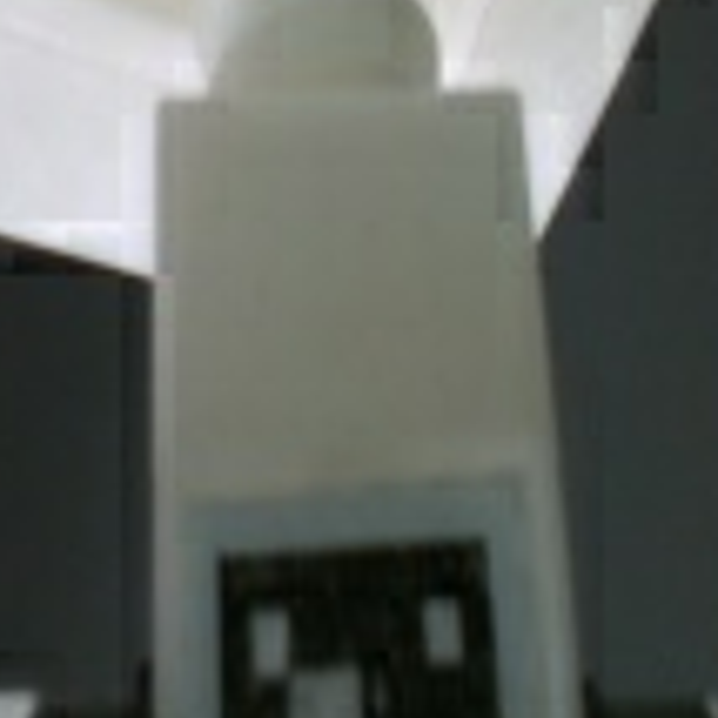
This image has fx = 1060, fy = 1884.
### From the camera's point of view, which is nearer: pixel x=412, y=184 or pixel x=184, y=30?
Between pixel x=412, y=184 and pixel x=184, y=30, the one more in the foreground is pixel x=412, y=184.

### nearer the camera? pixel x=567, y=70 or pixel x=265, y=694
Of pixel x=567, y=70 and pixel x=265, y=694, the shallower in depth is pixel x=265, y=694.

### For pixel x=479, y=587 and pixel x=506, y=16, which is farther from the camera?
Seen from the camera, of pixel x=479, y=587 and pixel x=506, y=16 the further one is pixel x=506, y=16.

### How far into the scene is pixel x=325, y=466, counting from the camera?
Measured from the camera, pixel x=325, y=466 is 74 mm away.

